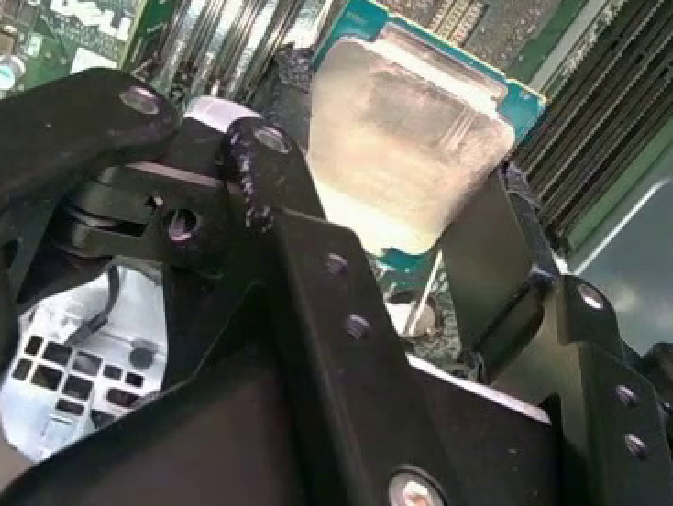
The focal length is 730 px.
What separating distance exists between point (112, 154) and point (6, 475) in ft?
0.147

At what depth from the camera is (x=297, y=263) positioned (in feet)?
0.277

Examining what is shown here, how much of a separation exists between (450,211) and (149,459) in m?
0.103

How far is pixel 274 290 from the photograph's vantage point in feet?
0.278

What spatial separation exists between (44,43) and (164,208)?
153mm

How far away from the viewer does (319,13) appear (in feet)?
0.712

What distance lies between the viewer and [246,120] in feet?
0.380

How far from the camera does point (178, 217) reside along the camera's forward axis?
0.355 ft

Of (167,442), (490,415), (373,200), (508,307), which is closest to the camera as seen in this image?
(167,442)

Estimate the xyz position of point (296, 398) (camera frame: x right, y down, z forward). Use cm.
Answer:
(-0.4, 1.4, 7.4)

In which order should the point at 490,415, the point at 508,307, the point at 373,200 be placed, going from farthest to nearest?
the point at 373,200 → the point at 508,307 → the point at 490,415

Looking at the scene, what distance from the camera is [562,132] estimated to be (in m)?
0.244

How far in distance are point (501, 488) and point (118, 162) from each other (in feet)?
0.204

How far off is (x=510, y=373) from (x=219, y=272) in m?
0.048

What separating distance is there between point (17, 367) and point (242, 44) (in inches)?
6.73

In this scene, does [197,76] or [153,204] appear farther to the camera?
[197,76]

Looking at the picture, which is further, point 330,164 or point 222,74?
point 222,74

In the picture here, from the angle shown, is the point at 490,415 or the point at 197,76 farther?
the point at 197,76

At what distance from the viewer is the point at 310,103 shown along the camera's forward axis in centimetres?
13.0

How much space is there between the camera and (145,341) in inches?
13.09

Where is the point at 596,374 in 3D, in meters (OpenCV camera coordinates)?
(0.034, 0.016, 0.097)

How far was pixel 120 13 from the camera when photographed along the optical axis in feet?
0.722

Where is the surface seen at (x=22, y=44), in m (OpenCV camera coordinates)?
(-0.100, -0.066, 0.227)
